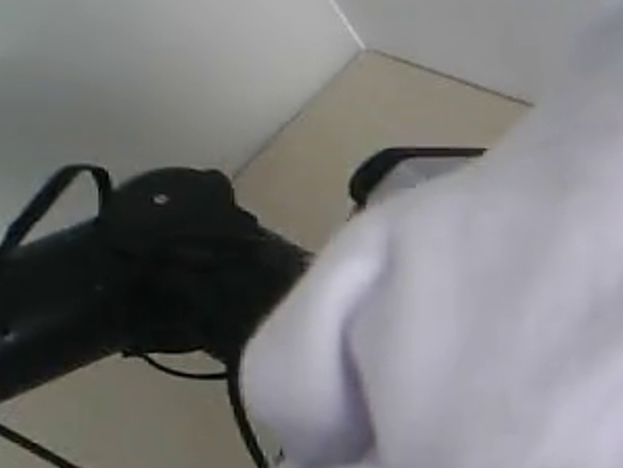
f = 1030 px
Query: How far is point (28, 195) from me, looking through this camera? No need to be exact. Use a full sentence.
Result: Point (28, 195) lies at roughly 95 centimeters from the camera.
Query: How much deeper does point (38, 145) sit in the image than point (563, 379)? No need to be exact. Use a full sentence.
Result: The additional distance from the camera to point (38, 145), beyond point (563, 379), is 83 centimeters.
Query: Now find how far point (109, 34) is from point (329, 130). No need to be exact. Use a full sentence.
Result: The real-world distance between point (329, 130) and point (109, 34) is approximately 22 centimeters.
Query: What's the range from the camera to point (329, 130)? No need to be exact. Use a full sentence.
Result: Point (329, 130) appears at a camera distance of 103 centimeters.
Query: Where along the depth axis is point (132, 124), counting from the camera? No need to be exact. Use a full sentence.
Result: In camera coordinates, point (132, 124) has a depth of 98 centimeters.
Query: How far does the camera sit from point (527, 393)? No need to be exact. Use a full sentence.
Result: The photo places point (527, 393) at a depth of 11 centimeters.
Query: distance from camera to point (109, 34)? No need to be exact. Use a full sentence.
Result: From where the picture was taken, point (109, 34) is about 94 centimeters away.
